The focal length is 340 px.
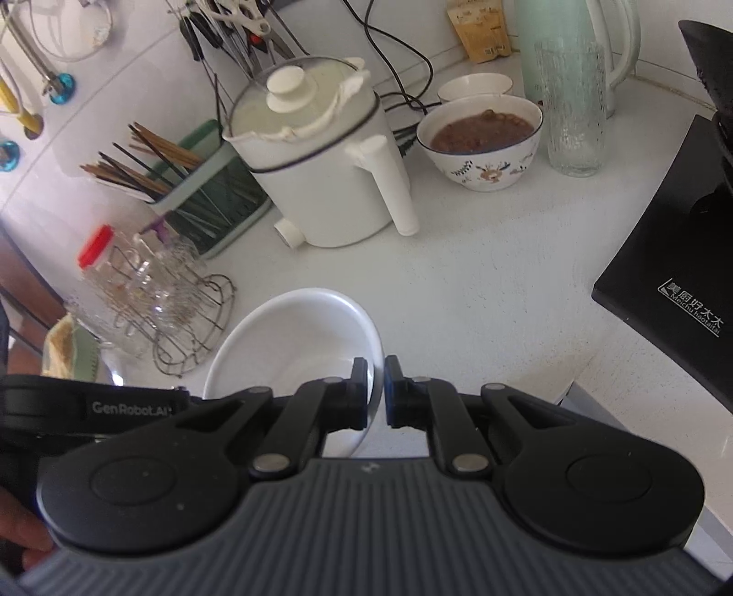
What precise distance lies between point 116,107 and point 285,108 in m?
0.359

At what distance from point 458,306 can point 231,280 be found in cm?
32.7

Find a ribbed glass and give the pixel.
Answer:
(573, 106)

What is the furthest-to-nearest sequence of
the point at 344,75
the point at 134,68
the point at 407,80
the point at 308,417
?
the point at 407,80 → the point at 134,68 → the point at 344,75 → the point at 308,417

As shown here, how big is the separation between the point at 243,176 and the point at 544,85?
45.2 cm

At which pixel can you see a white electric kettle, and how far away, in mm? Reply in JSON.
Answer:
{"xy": [321, 174], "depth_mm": 325}

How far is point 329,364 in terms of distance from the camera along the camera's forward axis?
0.624 feet

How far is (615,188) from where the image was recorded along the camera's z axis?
1.012 ft

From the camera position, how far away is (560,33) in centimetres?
30.7

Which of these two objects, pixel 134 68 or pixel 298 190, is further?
pixel 134 68

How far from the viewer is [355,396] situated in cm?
9.9

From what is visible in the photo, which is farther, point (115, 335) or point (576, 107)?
point (115, 335)

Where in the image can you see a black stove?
(678, 284)

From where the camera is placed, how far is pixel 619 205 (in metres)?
0.295

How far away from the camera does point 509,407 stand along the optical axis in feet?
0.249

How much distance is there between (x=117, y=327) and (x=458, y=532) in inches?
21.15

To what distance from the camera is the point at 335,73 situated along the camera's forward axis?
339 mm

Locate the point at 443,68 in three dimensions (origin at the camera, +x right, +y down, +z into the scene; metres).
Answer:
(0.171, -0.502, 0.670)

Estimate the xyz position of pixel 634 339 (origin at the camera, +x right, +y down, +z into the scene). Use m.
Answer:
(0.218, 0.049, 0.215)

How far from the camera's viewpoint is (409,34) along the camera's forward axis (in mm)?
586
